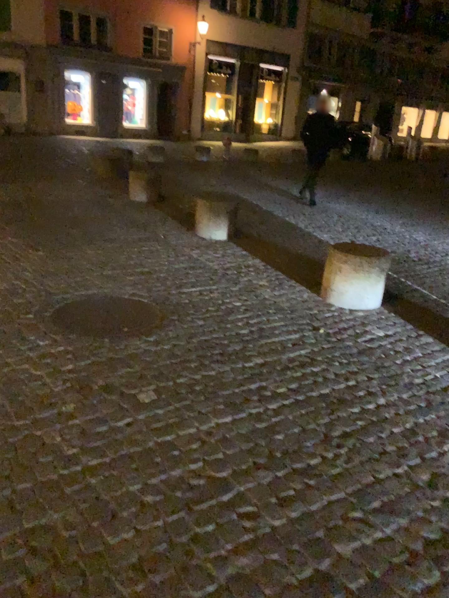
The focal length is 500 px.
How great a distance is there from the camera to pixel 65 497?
5.92 ft

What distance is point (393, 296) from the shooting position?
166 inches

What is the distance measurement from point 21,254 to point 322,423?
3.20 meters

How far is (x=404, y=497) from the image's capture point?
197 cm

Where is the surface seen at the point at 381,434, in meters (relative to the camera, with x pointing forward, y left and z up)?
(2.37, -0.75, -0.68)

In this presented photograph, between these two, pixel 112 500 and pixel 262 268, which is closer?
pixel 112 500

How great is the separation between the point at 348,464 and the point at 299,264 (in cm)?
295

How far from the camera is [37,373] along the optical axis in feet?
8.53

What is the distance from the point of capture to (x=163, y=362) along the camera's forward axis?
2.83 metres

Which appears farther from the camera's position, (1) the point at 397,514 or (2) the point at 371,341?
(2) the point at 371,341

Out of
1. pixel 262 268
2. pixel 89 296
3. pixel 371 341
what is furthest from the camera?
pixel 262 268

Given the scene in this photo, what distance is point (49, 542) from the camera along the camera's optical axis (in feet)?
5.33

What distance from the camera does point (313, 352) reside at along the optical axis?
3.14 meters

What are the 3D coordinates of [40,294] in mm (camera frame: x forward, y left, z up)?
(3621, 1337, -14)

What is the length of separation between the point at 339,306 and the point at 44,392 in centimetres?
237

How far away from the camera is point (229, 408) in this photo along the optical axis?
2.45 meters

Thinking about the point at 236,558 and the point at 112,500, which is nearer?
the point at 236,558

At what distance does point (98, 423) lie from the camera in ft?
7.37

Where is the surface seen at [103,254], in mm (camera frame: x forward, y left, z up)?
(4680, 1134, 356)

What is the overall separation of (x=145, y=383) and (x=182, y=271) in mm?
1962

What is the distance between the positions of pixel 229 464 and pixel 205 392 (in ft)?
1.86

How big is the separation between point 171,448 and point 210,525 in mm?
445

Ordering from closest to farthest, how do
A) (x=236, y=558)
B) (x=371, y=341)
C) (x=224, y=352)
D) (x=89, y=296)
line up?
(x=236, y=558) < (x=224, y=352) < (x=371, y=341) < (x=89, y=296)
